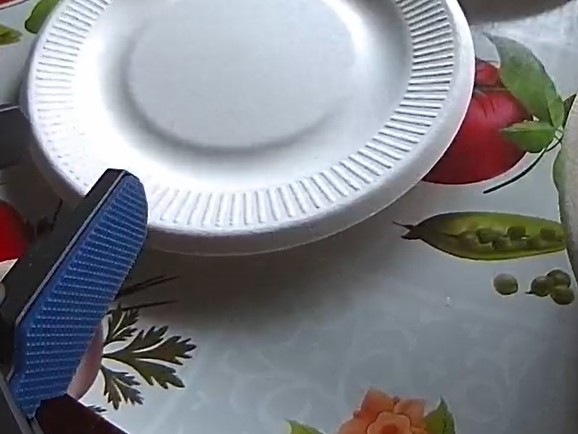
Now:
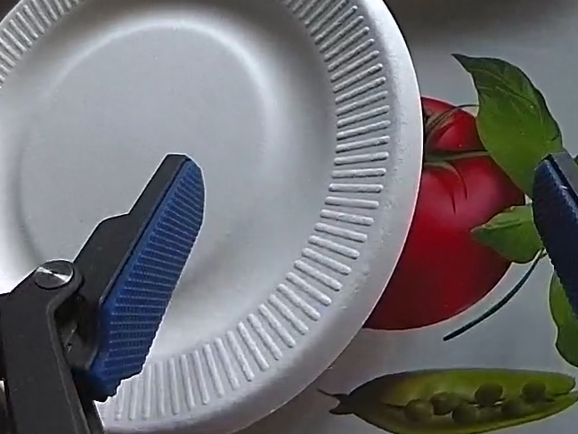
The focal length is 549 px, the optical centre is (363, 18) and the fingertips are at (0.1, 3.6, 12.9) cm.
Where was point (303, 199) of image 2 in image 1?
[384, 94]
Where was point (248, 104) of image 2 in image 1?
[339, 36]
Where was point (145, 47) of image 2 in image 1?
out of view
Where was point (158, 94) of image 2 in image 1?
[263, 22]
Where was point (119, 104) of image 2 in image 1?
[228, 25]
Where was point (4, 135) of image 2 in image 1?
[114, 33]
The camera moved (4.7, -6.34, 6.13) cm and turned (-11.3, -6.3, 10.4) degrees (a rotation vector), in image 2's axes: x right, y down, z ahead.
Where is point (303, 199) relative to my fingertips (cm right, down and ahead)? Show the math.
In image 1: (384, 94)
Lens distortion: small
Corrected for the turn = (384, 94) rotated by (11.3, 6.3, -10.4) degrees = (448, -25)
Shift in y = -25 - 199 = -224 px
Pixels from centre = -25 - 18 = -43 px
Depth = (focal length * move down - pixels from centre * move ahead) / shift = (549 * (-6.34) - (-43) * 6.13) / (-224) = (-3480.66 - (-263.59)) / (-224) = -3217.07 / (-224) = 14.4 cm
Right of the camera: about -1.7 cm
Down from the camera: about 4.9 cm
Offset = (right, down, depth) - fingertips = (-1.7, 4.9, 14.4) - (0.1, 3.6, 12.9) = (-1.8, 1.3, 1.5) cm
Between the fingers? maybe
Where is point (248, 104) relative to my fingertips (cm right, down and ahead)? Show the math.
In image 1: (339, 36)
Lens distortion: small
Corrected for the turn = (339, 36) rotated by (11.3, 6.3, -10.4) degrees = (393, -74)
Shift in y = -74 - 104 = -178 px
Pixels from centre = -74 - 18 = -92 px
Depth = (focal length * move down - pixels from centre * move ahead) / shift = (549 * (-6.34) - (-92) * 6.13) / (-178) = (-3480.66 - (-563.96)) / (-178) = -2916.7 / (-178) = 16.4 cm
Right of the camera = (x - centre x) * depth / focal length = (248 - 363) * 16.4 / 549 = -3.4 cm
Down from the camera = (y - centre y) * depth / focal length = (104 - 18) * 16.4 / 549 = 2.6 cm
Offset = (right, down, depth) - fingertips = (-3.4, 2.6, 16.4) - (0.1, 3.6, 12.9) = (-3.5, -1.0, 3.5) cm
Between the fingers? no
